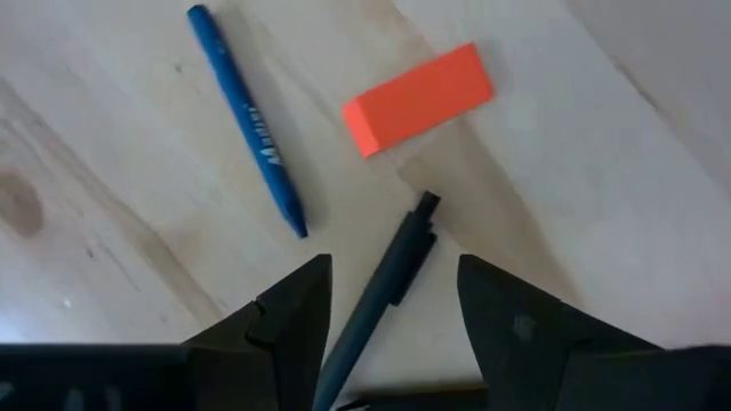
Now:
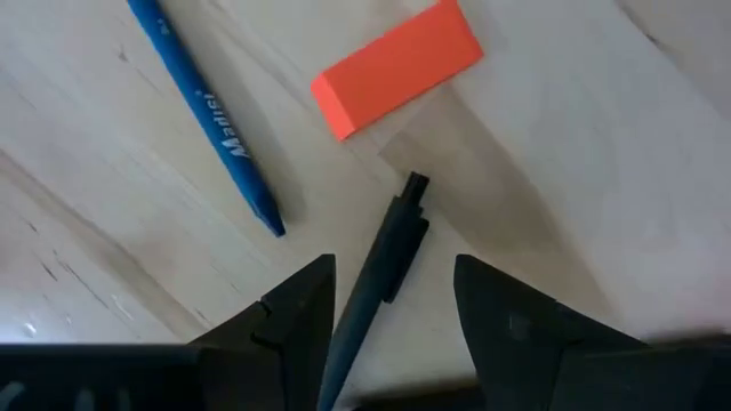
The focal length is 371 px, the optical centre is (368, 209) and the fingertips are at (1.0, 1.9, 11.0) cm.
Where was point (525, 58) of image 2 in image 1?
[530, 100]
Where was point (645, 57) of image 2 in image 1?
[636, 109]
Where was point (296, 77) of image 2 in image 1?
[331, 98]
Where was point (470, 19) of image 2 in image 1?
[485, 65]
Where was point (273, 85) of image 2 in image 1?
[310, 104]
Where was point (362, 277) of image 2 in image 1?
[373, 281]
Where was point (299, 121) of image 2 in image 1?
[330, 138]
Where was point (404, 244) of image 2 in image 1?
[413, 254]
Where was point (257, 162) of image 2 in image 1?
[289, 171]
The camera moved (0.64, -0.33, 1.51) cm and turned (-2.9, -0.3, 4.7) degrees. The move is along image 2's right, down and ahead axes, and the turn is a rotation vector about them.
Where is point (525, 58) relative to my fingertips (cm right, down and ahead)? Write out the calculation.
Match in image 1: (530, 100)
Lens distortion: small
Without the rotation = (530, 100) rotated by (2.9, 0.3, -4.7) degrees = (525, 66)
Parallax in y = 66 − 58 = 8 px, too small to triangulate
Depth by eye ≈ 11.2 cm
Right of the camera = (x − centre x) × depth ÷ focal length = (525 − 368) × 11.2 ÷ 371 = 4.7 cm
Down from the camera = (y − centre y) × depth ÷ focal length = (58 − 209) × 11.2 ÷ 371 = -4.6 cm
Offset = (right, down, depth) − fingertips = (4.7, -4.6, 11.2) − (1.0, 1.9, 11.0) = (3.7, -6.5, 0.2) cm
Between the fingers? no
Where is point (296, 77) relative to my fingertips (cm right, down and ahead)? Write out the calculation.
Match in image 1: (331, 98)
Lens distortion: small
Without the rotation = (331, 98) rotated by (2.9, 0.3, -4.7) degrees = (322, 81)
Parallax in x = 322 − 296 = 26 px
Pixels from centre = 322 − 368 = -46 px
Depth = (focal length × move right − pixels from centre × move ahead) ÷ parallax = (371 × 0.64 − (-46) × 1.51) ÷ 26 = (237.44 − (-69.46)) ÷ 26 = 306.9 ÷ 26 = 11.8 cm
Right of the camera = (x − centre x) × depth ÷ focal length = (296 − 368) × 11.8 ÷ 371 = -2.3 cm
Down from the camera = (y − centre y) × depth ÷ focal length = (77 − 209) × 11.8 ÷ 371 = -4.2 cm
Offset = (right, down, depth) − fingertips = (-2.3, -4.2, 11.8) − (1.0, 1.9, 11.0) = (-3.3, -6.1, 0.8) cm
Between the fingers? no
